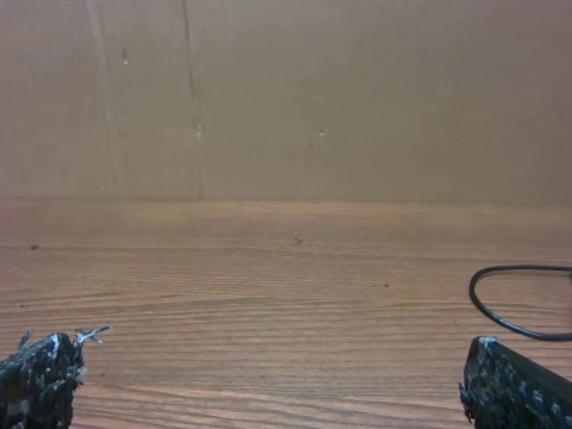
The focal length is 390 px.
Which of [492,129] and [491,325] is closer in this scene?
[491,325]

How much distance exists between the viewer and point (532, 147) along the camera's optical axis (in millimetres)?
574

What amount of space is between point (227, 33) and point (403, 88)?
26.3 centimetres

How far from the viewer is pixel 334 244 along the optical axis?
19.91 inches

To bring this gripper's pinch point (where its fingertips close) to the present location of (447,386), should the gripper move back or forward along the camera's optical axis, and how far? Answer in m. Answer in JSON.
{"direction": "forward", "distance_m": 0.211}

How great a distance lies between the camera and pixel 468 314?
382mm

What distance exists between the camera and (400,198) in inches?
24.47

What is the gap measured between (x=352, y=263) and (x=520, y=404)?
39.0cm

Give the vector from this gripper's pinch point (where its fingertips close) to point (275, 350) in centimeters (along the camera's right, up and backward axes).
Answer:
(-0.7, -8.6, -24.7)

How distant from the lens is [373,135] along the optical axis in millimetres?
585

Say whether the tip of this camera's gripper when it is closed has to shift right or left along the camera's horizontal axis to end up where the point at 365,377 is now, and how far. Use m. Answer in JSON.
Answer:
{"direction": "right", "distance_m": 0.066}

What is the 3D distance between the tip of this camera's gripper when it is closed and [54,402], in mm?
50

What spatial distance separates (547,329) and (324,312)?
206mm

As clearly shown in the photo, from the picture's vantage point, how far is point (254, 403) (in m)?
0.294

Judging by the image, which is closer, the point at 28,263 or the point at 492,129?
the point at 28,263

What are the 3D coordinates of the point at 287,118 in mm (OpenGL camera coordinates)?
(3, 145, -584)

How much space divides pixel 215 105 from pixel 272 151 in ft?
0.367

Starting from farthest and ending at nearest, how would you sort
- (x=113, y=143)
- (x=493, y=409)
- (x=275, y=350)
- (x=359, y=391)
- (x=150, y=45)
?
(x=113, y=143), (x=150, y=45), (x=275, y=350), (x=359, y=391), (x=493, y=409)

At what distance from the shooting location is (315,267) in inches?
18.11

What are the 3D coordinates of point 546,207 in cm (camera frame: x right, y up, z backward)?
(40.0, 1.0, -59.6)

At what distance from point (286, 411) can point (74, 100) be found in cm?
55.9

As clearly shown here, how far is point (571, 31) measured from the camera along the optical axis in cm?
50.8

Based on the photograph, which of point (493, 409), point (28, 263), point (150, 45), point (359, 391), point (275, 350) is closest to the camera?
point (493, 409)

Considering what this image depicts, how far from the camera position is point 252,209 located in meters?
0.611

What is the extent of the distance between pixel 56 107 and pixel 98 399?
1.609ft

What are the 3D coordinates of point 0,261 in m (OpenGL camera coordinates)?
(-0.364, -0.060, -0.483)
